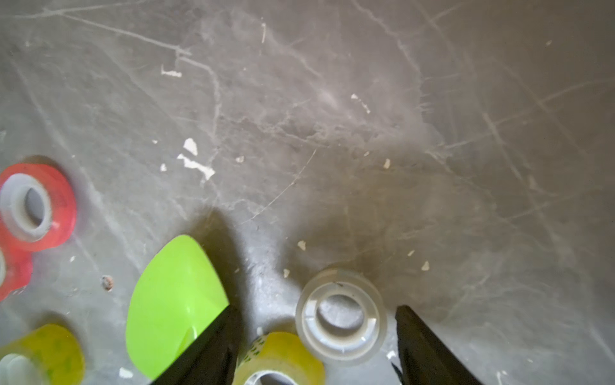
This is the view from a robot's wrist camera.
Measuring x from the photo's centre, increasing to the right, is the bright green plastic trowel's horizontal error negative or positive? negative
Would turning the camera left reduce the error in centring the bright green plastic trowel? yes
